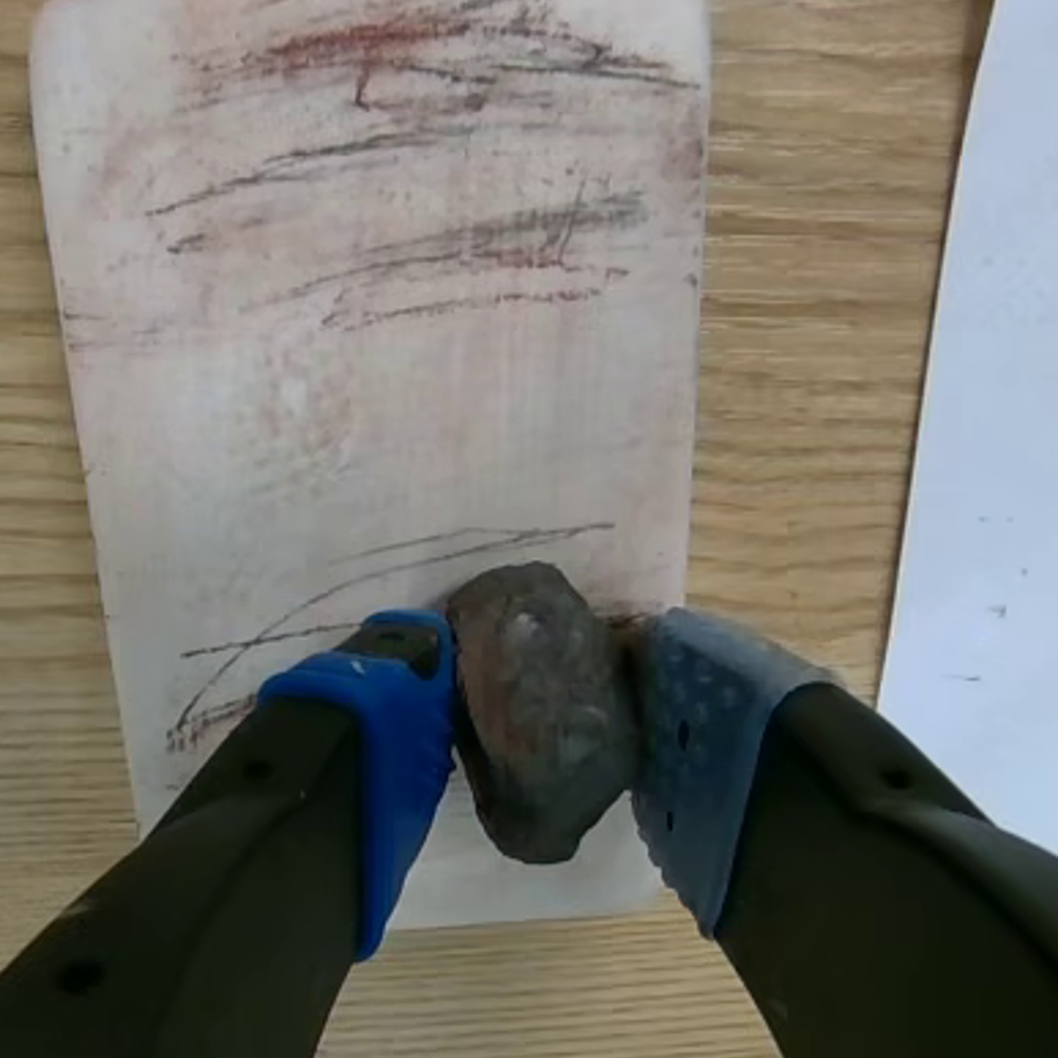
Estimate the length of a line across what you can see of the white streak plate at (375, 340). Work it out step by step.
Physical span ≈ 5.8 cm
Edges: (77, 401), (695, 401)
Span in the image = 695 − 77 = 618 px
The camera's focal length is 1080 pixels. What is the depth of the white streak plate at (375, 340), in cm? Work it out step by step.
Distance = focal length × physical span / span in the image = 1080 × 5.8 / 618 = 10.1 cm
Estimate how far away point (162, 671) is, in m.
0.11
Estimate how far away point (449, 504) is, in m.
0.10
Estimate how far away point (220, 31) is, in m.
0.09
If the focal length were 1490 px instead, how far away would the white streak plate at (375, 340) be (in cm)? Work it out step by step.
Distance = focal length × physical span / span in the image = 1490 × 5.8 / 618 = 14.0 cm
